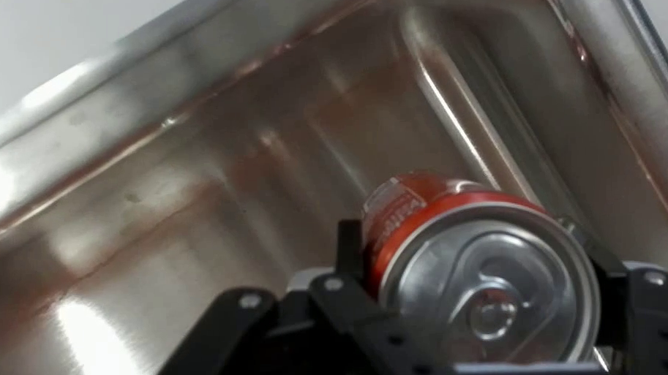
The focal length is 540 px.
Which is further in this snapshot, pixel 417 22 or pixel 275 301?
pixel 417 22

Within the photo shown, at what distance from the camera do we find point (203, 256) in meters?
0.279

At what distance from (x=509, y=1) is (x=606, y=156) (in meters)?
0.087

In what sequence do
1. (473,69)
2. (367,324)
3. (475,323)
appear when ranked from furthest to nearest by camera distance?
(473,69)
(475,323)
(367,324)

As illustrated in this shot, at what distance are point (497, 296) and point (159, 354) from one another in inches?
7.97

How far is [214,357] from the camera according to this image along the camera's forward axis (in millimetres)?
99

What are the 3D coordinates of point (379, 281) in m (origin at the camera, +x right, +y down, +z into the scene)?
(0.012, 0.025, 0.140)

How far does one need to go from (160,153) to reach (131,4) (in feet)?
0.242

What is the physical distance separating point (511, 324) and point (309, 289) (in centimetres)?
5.8

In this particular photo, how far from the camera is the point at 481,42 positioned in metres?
0.260

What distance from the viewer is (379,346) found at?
93mm

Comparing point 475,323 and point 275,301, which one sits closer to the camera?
point 275,301

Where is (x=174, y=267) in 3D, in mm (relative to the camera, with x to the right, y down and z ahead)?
(-81, 41, 278)

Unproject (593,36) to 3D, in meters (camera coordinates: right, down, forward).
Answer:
(0.112, -0.065, 0.229)

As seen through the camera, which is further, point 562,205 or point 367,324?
point 562,205

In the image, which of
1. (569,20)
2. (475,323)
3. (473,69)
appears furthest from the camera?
(473,69)

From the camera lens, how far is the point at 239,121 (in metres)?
0.276

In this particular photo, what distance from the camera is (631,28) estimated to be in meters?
0.231

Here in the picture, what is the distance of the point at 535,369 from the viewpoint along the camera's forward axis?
0.312 ft

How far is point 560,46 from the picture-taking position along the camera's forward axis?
0.234 meters

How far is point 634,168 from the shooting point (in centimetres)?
24.3

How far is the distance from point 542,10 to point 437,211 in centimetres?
13.6

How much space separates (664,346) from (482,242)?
0.056 m
